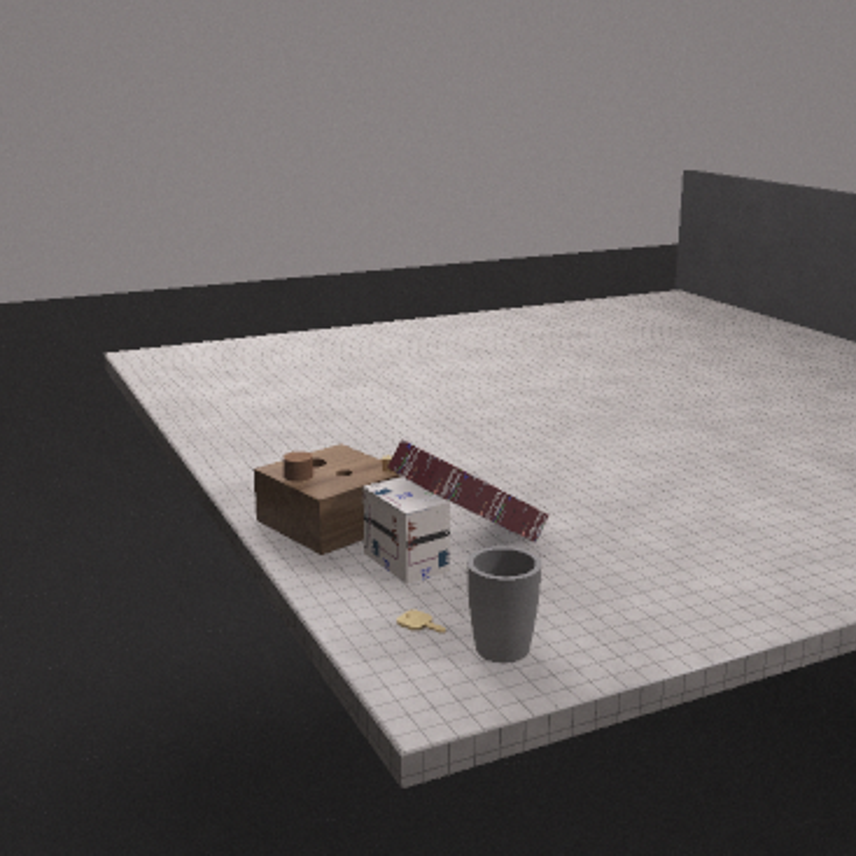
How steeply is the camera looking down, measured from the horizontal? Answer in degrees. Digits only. 19
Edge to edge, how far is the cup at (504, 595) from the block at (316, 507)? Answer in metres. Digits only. 0.209
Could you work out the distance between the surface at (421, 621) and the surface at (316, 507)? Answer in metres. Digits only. 0.178
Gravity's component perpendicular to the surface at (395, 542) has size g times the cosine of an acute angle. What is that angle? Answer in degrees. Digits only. 90
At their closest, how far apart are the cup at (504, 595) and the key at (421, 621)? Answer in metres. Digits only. 0.030
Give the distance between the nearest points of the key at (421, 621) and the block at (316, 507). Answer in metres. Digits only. 0.145
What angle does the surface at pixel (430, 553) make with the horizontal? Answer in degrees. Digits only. 90
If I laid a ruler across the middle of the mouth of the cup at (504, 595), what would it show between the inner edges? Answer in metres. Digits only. 0.049
